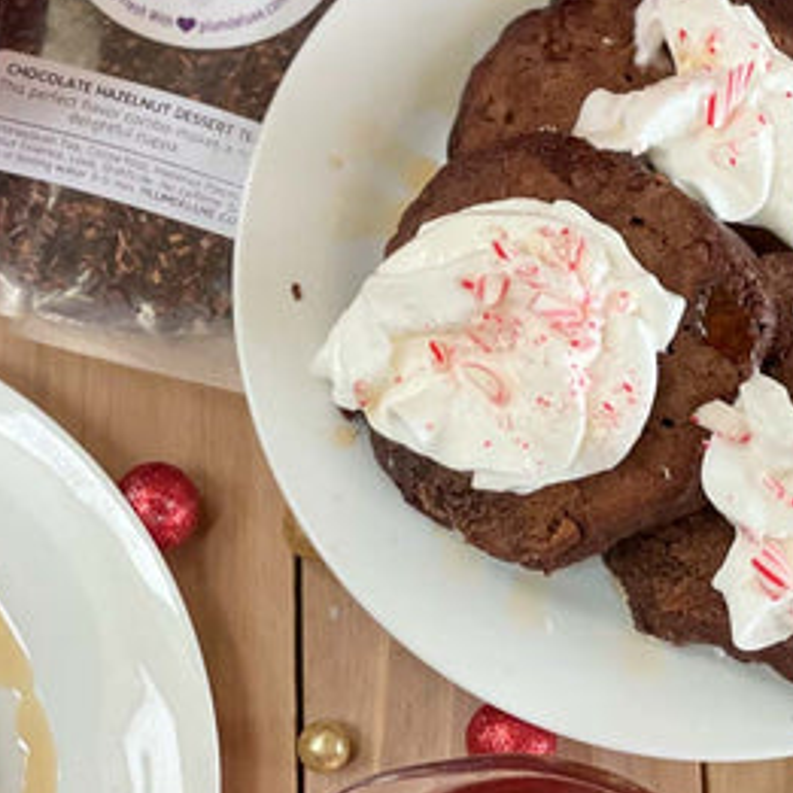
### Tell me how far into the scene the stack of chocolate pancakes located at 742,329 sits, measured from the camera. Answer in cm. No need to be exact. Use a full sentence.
The stack of chocolate pancakes located at 742,329 has a depth from the camera of 55 cm.

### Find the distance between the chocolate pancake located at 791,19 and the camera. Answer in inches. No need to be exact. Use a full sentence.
Looking through the camera, the chocolate pancake located at 791,19 is about 23 in away.

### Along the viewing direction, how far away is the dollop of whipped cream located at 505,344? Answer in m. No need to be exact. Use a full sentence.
In camera coordinates, the dollop of whipped cream located at 505,344 has a depth of 0.55 m.

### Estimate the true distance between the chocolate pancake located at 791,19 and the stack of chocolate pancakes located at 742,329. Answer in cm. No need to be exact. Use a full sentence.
The estimated distance from the stack of chocolate pancakes located at 742,329 to the chocolate pancake located at 791,19 is 8 cm.

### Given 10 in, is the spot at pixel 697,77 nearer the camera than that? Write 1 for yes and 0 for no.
0

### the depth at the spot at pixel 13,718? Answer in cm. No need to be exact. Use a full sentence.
From where the picture was taken, the spot at pixel 13,718 is about 60 cm away.

